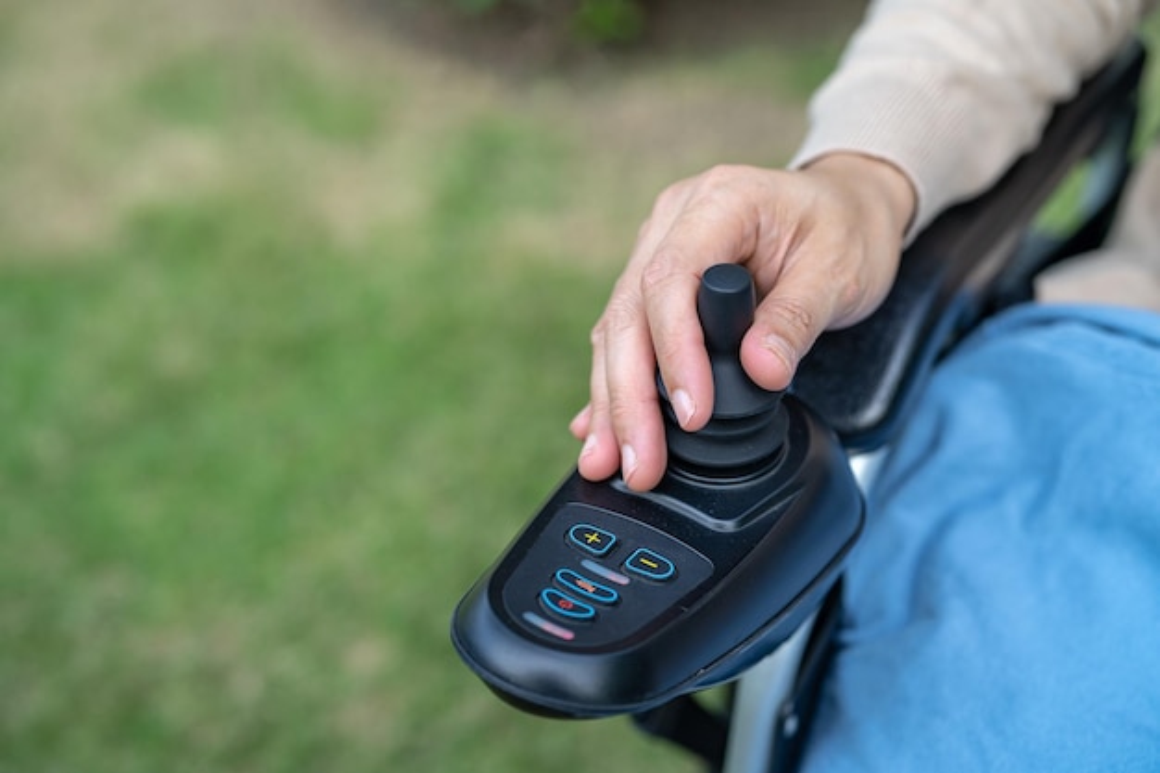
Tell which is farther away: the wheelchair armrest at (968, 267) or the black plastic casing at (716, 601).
the wheelchair armrest
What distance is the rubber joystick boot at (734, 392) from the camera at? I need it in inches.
21.7 in
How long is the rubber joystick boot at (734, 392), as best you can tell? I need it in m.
0.064 m
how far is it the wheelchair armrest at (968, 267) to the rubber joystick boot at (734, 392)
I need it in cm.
15.3 cm
